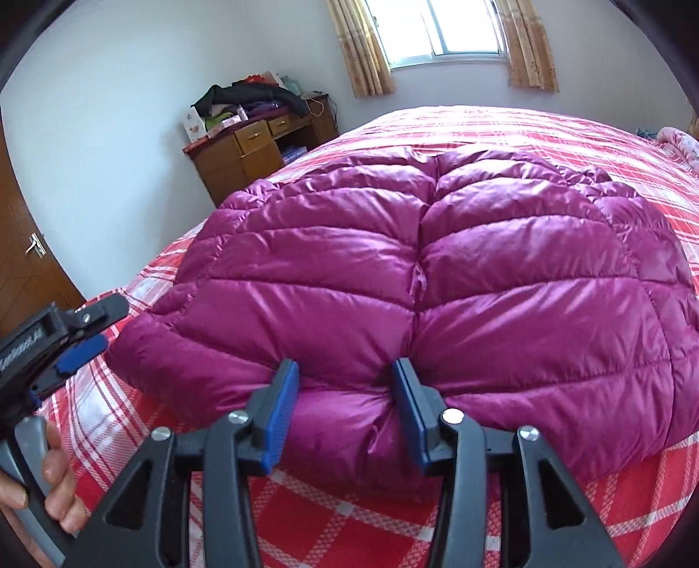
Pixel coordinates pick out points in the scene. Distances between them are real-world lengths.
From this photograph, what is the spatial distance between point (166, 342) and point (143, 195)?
188.2 cm

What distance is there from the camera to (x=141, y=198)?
1359mm

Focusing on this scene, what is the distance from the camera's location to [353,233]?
16.0 cm

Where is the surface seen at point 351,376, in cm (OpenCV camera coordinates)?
(0.5, 3.5, 11.9)

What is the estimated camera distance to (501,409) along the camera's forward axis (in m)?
0.09

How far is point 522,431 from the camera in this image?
6.6 centimetres

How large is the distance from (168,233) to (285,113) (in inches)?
47.48

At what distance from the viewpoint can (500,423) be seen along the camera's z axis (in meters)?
0.08

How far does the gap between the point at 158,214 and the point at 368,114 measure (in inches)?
71.90

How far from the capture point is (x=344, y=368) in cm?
12.0

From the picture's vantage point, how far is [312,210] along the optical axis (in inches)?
7.10

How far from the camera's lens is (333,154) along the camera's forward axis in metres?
0.53

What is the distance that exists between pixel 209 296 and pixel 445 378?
145 mm

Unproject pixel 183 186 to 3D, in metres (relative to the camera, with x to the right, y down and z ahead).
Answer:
(-1.153, -0.817, 1.597)

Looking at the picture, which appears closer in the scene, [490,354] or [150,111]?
[490,354]

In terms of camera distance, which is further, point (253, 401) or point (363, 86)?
point (363, 86)

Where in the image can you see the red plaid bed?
(493,535)

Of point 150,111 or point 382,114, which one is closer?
point 150,111

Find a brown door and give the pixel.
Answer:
(26, 262)
